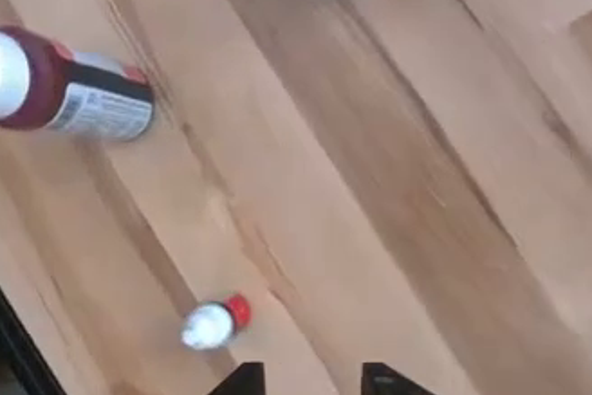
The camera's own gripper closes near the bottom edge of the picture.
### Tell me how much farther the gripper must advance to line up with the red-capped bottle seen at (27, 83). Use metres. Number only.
0.104

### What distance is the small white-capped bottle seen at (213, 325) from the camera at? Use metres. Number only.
0.236

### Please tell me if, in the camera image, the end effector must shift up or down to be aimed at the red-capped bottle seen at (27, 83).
up

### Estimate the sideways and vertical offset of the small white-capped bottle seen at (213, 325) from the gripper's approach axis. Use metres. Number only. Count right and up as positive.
-0.030, -0.042

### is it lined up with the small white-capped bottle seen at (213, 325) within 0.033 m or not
No.

